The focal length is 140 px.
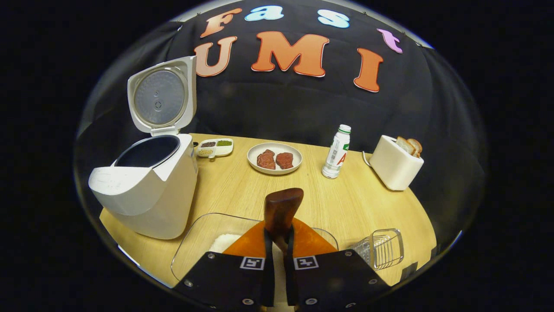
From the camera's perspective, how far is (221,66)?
540 millimetres

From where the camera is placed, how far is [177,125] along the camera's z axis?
0.305 meters

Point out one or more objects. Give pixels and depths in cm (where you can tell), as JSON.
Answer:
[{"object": "toaster", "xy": [396, 161], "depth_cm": 35.5}, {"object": "wire chopstick holder", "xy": [381, 249]}, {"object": "white bottle", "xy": [337, 146], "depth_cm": 39.4}, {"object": "wooden spoon", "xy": [282, 210], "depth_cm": 9.4}, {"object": "dark inner pot", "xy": [149, 151]}, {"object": "plate", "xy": [275, 158], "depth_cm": 53.5}]

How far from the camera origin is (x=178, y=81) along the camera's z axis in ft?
0.734

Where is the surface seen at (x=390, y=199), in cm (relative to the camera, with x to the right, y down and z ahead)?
(38.9, 16.2, 34.0)

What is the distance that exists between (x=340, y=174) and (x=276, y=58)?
0.665 metres

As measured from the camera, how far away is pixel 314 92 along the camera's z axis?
0.597 m

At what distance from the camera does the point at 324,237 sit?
0.809ft

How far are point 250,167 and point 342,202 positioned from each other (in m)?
0.326

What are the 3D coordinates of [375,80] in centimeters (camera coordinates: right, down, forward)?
(51.5, -47.2, 48.1)

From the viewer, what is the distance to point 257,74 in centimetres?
57.0

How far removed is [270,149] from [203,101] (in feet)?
1.793

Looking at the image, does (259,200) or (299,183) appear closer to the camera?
(259,200)

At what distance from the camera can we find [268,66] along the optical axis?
53.8 cm

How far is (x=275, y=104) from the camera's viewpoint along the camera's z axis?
65.9cm

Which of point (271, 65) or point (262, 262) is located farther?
point (271, 65)

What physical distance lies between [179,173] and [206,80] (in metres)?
0.683

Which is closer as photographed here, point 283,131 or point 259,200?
point 259,200
